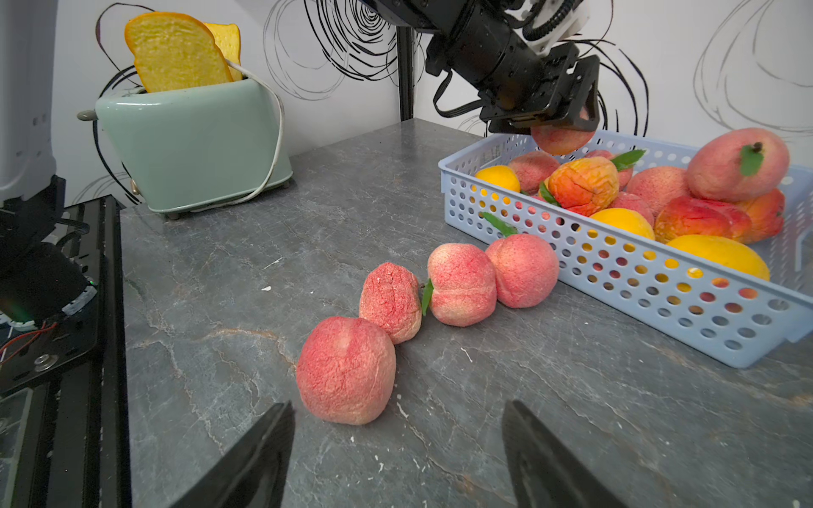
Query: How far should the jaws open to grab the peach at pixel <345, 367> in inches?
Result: approx. 2.7 inches
